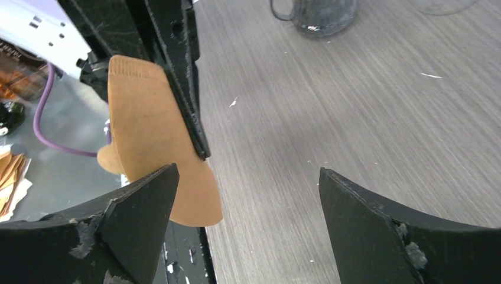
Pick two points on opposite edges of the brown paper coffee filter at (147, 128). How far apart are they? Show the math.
Real size ~ 11.3 cm
Opposite edges: (112, 56), (194, 226)
Apparent size = sqrt((194 - 112)**2 + (226 - 56)**2) = 189 px
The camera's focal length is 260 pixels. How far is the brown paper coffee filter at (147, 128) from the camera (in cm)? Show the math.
Depth = focal length * real size / apparent size = 260 * 11.3 / 189 = 15.5 cm
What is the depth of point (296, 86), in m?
0.411
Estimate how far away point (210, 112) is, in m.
0.450
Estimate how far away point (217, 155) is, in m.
0.411
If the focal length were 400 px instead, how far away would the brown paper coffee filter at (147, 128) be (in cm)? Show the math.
Depth = focal length * real size / apparent size = 400 * 11.3 / 189 = 23.9 cm
